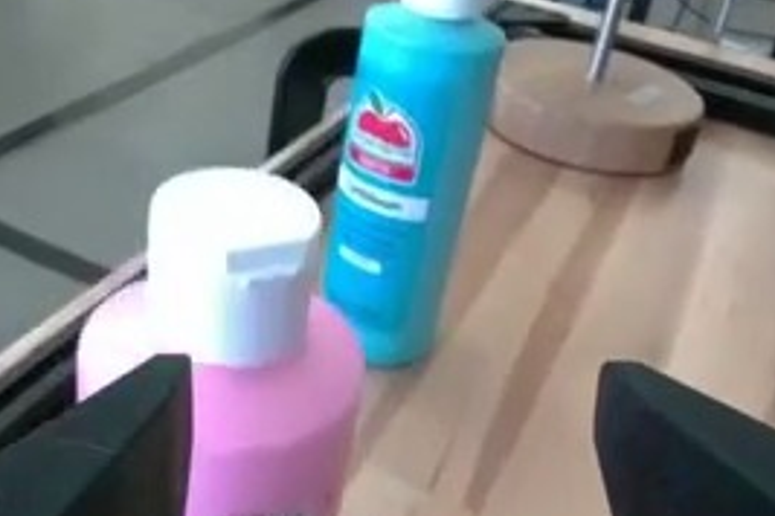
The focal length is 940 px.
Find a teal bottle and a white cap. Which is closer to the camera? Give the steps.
Teal bottle: at (431, 44), depth: about 31.0 cm
White cap: at (233, 233), depth: about 14.2 cm
Comparison: 14.2 < 31.0
Answer: white cap
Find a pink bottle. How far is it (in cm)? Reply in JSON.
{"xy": [224, 308], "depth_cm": 14.4}
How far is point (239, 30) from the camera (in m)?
3.18
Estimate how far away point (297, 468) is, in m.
0.15
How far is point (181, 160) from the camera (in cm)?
233.1
